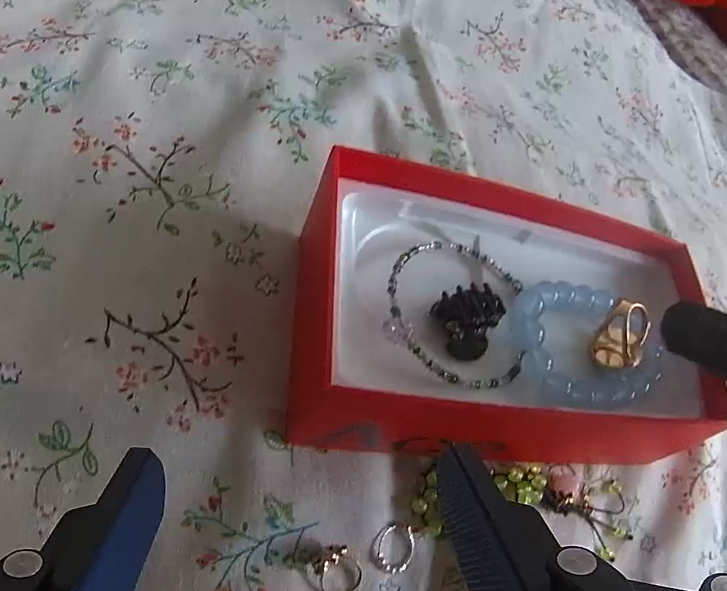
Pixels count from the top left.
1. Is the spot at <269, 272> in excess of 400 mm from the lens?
No
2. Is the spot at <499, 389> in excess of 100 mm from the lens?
Yes
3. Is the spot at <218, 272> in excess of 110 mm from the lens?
Yes
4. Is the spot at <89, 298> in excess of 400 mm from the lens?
No
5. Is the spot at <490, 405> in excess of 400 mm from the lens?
No
